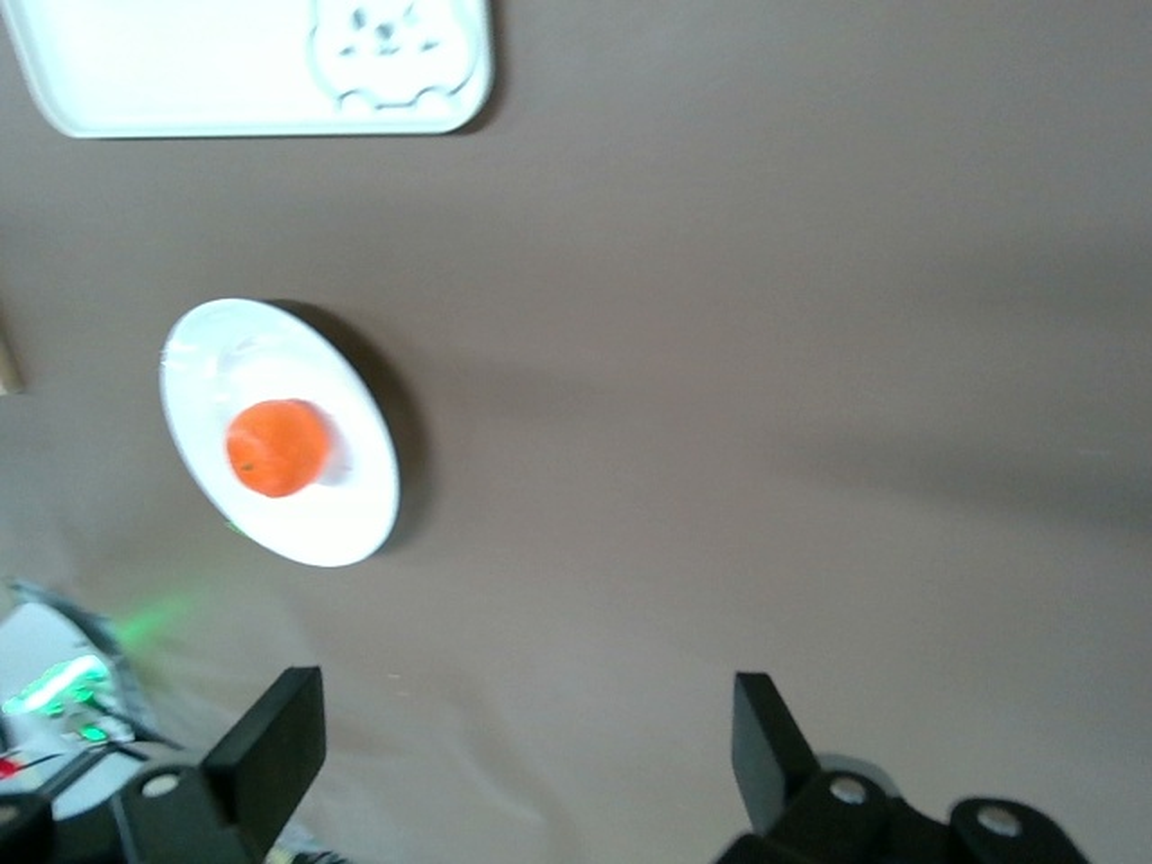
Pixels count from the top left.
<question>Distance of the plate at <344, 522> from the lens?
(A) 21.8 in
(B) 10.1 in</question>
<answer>A</answer>
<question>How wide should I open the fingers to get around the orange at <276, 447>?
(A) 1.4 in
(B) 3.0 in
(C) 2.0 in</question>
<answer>B</answer>
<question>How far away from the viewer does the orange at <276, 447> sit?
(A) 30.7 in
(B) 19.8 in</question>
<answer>B</answer>
